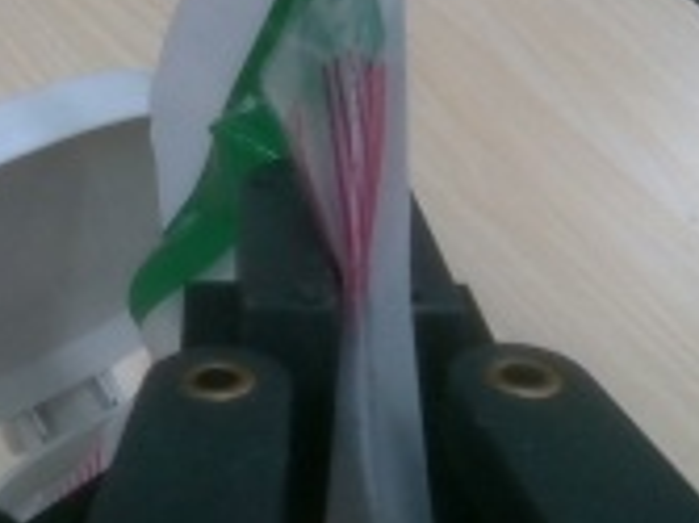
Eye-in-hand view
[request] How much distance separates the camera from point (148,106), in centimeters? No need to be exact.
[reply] approx. 14 cm
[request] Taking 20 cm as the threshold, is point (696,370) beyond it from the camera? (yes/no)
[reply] yes
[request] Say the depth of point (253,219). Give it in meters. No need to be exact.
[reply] approx. 0.09 m
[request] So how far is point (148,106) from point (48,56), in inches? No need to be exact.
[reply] approx. 10 in
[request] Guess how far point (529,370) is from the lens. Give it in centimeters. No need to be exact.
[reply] approx. 8 cm
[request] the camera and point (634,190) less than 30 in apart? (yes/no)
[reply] yes
